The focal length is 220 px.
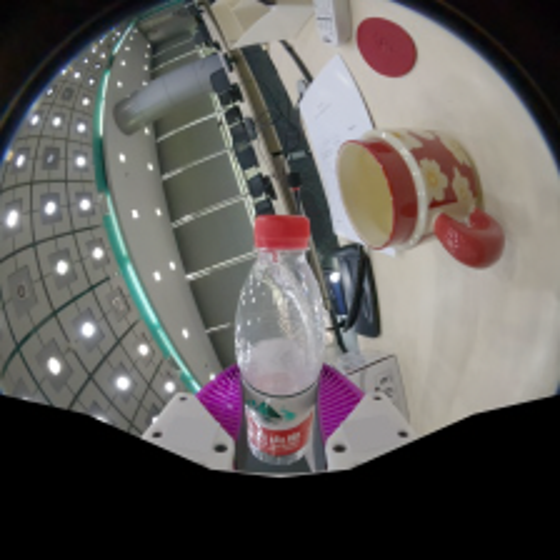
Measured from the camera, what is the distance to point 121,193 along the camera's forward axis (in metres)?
2.70

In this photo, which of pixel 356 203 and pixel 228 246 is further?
pixel 228 246

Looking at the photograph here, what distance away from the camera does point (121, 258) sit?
106.30 inches

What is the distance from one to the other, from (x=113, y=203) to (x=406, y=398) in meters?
3.86

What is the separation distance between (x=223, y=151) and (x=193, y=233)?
2150 mm

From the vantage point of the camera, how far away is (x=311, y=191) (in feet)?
5.35

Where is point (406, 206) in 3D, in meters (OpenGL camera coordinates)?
(0.068, 0.040, -0.100)

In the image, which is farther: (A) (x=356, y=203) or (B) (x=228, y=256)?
(B) (x=228, y=256)

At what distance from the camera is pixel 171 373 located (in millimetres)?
3029

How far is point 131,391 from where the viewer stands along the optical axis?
6.369 feet

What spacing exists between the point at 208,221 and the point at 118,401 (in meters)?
4.14

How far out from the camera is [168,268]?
405.0 centimetres

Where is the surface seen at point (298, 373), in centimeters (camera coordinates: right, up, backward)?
(0.9, -4.8, -10.4)

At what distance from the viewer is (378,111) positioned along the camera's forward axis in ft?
0.55

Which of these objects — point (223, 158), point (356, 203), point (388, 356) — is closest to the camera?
point (356, 203)

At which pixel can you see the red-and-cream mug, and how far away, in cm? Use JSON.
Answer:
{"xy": [408, 196], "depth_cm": 9.7}

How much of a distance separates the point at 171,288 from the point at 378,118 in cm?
444.0

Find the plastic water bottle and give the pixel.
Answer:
[276,338]

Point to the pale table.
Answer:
(476,326)

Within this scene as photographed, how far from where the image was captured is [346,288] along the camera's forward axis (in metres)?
0.45
